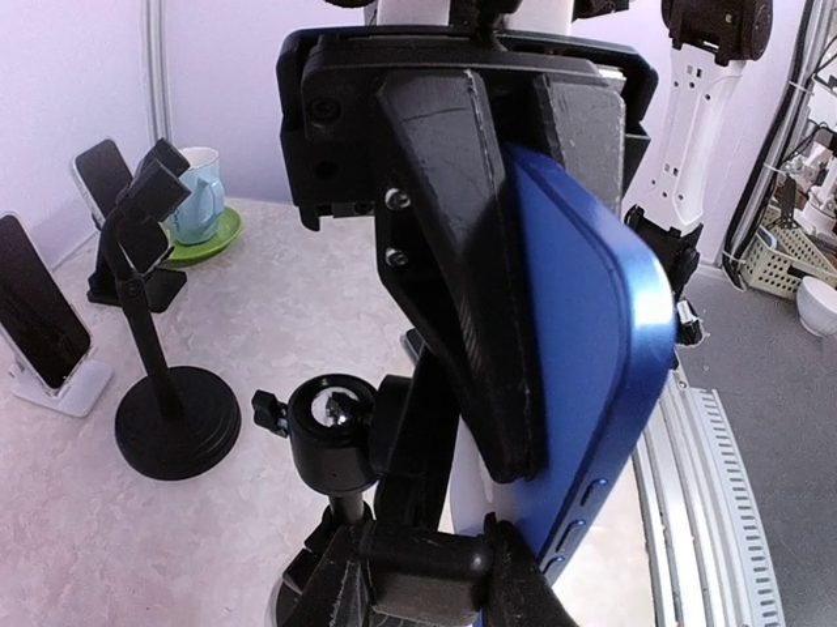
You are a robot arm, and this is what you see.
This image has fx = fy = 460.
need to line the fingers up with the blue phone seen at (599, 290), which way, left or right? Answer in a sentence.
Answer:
With respect to the fingers, the blue phone is located on the right.
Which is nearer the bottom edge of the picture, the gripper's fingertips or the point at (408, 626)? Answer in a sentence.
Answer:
The point at (408, 626) is nearer the bottom of the picture than the gripper's fingertips.
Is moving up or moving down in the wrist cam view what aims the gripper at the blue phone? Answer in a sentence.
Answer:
In the wrist camera image, pointing straight at the blue phone requires the gripper to move up.
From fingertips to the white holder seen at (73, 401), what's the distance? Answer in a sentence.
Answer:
Right now, the white holder seen at (73, 401) is 398 mm from the gripper tips.
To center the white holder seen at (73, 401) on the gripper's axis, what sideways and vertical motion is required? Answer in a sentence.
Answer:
Aligning the claw with the white holder seen at (73, 401) in gripper coordinates takes 315 mm left and 131 mm down.
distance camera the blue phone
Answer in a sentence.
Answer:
The distance from the camera to the blue phone is 50 mm.
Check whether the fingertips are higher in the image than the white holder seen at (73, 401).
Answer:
No.
